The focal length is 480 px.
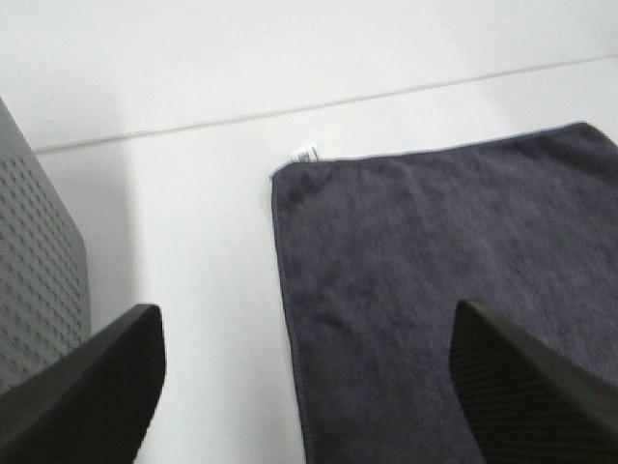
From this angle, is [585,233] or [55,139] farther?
[55,139]

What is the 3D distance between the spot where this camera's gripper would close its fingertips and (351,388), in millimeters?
221

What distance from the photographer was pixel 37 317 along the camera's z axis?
240 millimetres

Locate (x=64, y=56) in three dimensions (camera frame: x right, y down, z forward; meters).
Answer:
(-0.251, -0.159, 0.496)

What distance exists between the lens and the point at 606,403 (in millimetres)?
74

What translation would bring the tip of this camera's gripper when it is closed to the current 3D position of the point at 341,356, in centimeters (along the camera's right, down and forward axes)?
(2.4, 6.9, 21.2)

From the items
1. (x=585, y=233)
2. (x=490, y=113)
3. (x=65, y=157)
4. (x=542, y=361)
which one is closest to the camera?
(x=542, y=361)

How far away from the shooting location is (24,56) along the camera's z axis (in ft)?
1.621

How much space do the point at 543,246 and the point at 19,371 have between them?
363mm

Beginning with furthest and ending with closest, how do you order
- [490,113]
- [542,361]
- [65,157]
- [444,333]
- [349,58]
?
[349,58] → [490,113] → [65,157] → [444,333] → [542,361]

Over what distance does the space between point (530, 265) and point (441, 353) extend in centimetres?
10.6

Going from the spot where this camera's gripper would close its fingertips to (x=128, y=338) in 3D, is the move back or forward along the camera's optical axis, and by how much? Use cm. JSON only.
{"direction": "back", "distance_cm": 2.3}

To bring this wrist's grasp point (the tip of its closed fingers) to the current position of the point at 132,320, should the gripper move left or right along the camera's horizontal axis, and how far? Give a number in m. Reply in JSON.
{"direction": "left", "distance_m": 0.038}

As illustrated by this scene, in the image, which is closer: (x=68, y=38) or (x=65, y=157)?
(x=65, y=157)

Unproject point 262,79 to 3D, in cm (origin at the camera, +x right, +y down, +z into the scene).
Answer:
(-4.6, -13.4, 48.7)

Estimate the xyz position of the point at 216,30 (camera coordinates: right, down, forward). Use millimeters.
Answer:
(-99, -198, 527)

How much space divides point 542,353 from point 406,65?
455 millimetres

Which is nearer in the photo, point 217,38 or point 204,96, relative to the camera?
point 204,96

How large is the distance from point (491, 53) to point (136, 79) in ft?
1.225

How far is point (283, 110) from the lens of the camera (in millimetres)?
464

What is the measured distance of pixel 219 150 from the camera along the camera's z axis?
0.435m

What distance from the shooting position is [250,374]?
327 millimetres

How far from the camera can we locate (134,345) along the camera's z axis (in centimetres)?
10.0

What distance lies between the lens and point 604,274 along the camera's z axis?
14.69 inches

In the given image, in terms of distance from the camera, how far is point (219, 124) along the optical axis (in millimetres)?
452

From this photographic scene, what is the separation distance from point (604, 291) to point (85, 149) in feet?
1.460

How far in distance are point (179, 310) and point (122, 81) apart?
255mm
